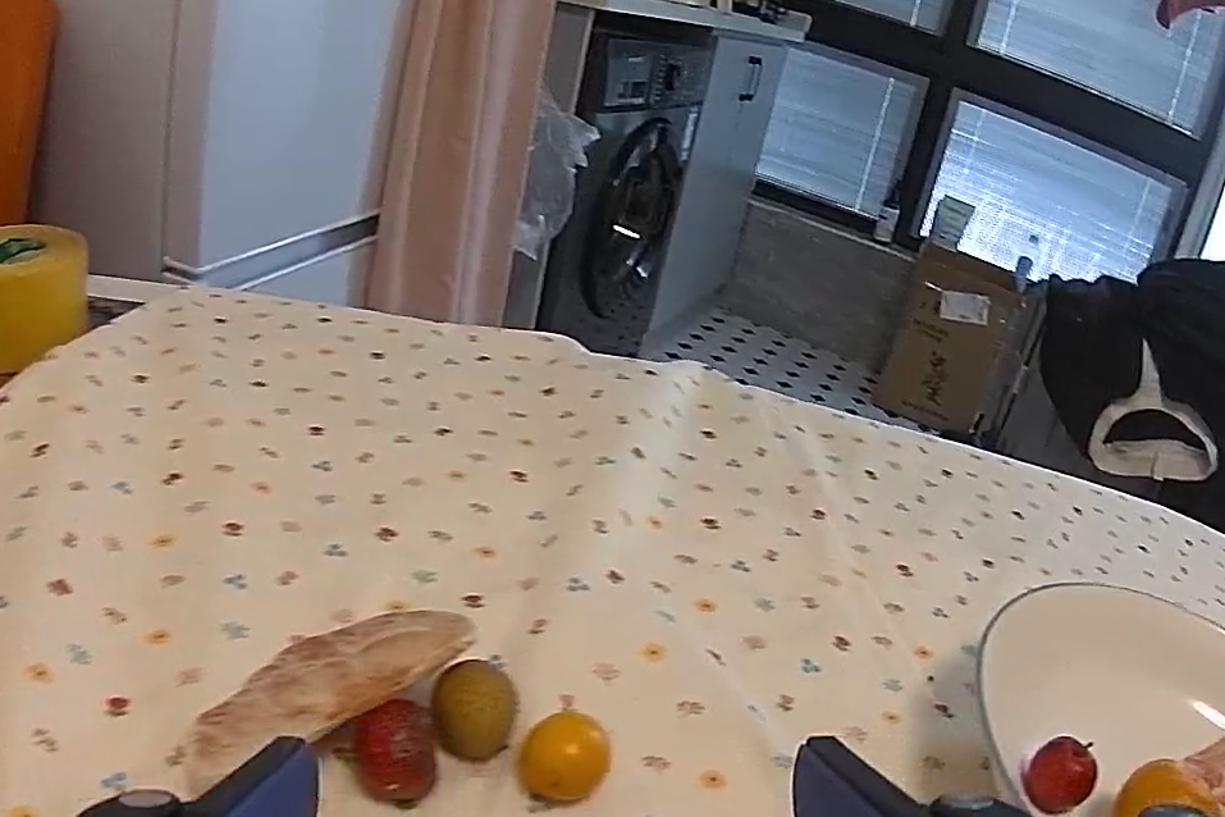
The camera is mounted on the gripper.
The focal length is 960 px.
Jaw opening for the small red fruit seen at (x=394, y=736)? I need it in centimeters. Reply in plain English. For the small red fruit seen at (x=394, y=736), the width is 2 cm.
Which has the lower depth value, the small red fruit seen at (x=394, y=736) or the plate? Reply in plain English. The small red fruit seen at (x=394, y=736) and the plate differ in depth, and the closer of them is the small red fruit.
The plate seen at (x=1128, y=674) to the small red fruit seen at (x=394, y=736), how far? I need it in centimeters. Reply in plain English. As the crow flies, the plate seen at (x=1128, y=674) to the small red fruit seen at (x=394, y=736) is 28 cm.
